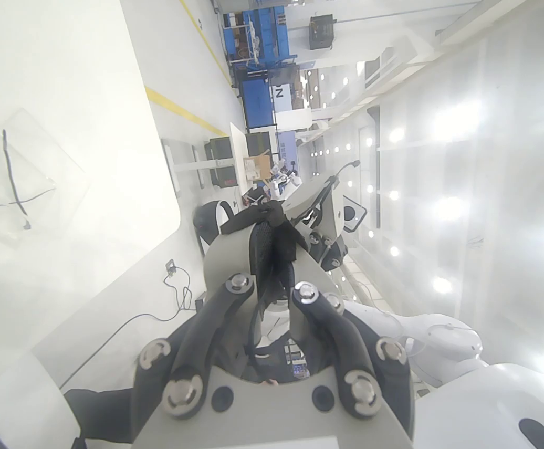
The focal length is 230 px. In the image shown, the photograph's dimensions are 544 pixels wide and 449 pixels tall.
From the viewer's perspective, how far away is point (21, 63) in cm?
27.9

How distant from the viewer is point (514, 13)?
3.278m

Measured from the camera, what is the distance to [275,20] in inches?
183.57

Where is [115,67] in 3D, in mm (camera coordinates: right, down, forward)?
(-284, -285, 448)

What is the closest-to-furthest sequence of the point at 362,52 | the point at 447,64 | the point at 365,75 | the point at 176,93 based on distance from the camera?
the point at 176,93
the point at 447,64
the point at 362,52
the point at 365,75

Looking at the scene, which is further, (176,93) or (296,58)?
(296,58)

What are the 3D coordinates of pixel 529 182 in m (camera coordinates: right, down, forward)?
(3.551, -0.572, 3.135)

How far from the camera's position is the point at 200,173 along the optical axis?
2.763m

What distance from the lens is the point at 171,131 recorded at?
2.169 metres

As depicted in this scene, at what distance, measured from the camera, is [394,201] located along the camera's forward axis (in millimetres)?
5333

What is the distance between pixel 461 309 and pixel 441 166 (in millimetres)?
2589

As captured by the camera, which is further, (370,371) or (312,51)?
(312,51)

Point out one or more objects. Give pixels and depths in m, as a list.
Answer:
- white table [60, 60]: 0.331 m

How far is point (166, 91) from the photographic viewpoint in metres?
2.191

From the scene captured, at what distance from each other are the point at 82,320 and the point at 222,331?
1.289m

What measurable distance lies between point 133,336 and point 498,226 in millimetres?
4779

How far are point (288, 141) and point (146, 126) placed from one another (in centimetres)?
585.8

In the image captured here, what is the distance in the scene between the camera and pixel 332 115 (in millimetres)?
6249
